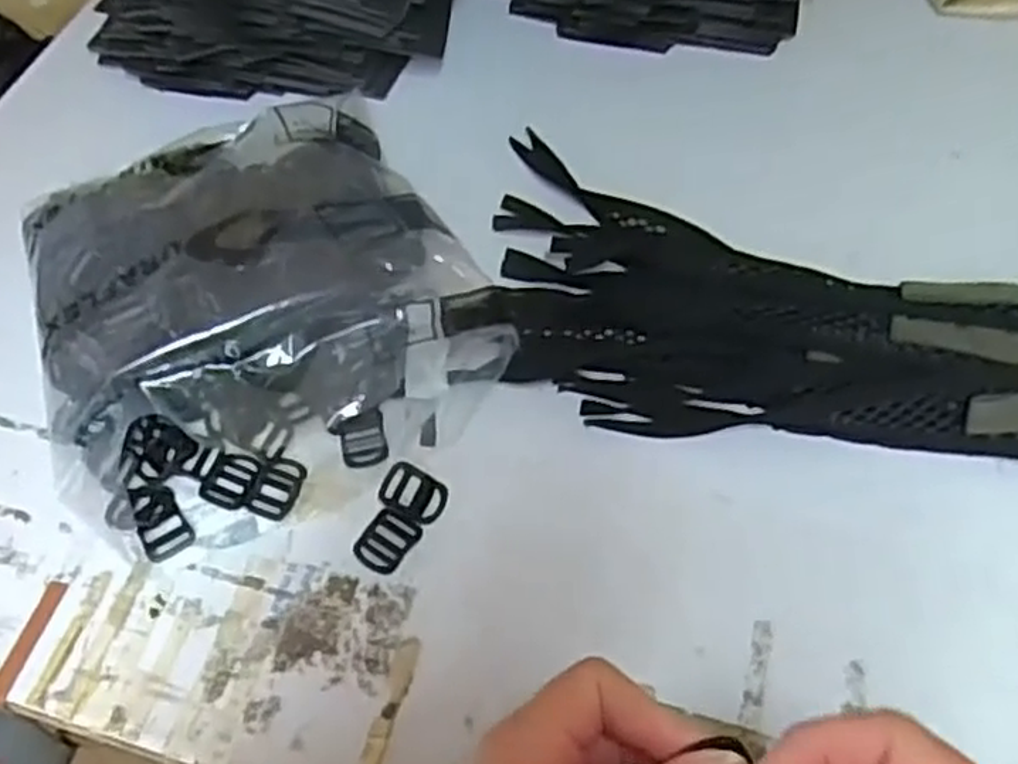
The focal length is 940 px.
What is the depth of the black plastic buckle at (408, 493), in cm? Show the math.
Edges: (384, 478), (444, 509)
Real size ≈ 3.8 cm
Size in pixels = √((444 − 384)² + (509 − 478)²) = 68 px
Depth = focal length × real size / size in pixels = 940 × 3.8 / 68 = 52.5 cm
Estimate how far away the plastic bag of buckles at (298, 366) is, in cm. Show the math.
Edges: (37, 336), (515, 336)
Real size ≈ 29.2 cm
Size in pixels = 515 − 37 = 478 px
Depth = focal length × real size / size in pixels = 940 × 29.2 / 478 = 57.4 cm
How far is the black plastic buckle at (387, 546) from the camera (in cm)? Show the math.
Edges: (405, 517), (365, 567)
Real size ≈ 3.5 cm
Size in pixels = √((405 − 365)² + (567 − 517)²) = 64 px
Depth = focal length × real size / size in pixels = 940 × 3.5 / 64 = 51.4 cm
